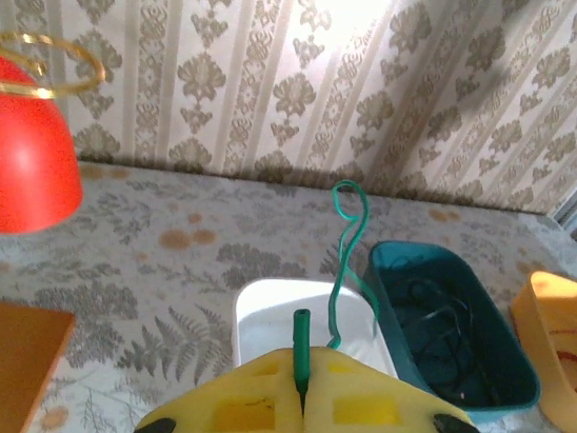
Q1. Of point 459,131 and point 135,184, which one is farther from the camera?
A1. point 459,131

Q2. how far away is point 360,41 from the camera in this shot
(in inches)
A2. 23.5

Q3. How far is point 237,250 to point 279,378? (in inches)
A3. 19.8

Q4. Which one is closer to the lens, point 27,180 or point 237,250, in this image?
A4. point 27,180

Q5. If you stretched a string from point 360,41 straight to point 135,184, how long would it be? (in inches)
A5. 15.5

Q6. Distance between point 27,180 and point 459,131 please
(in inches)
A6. 26.7

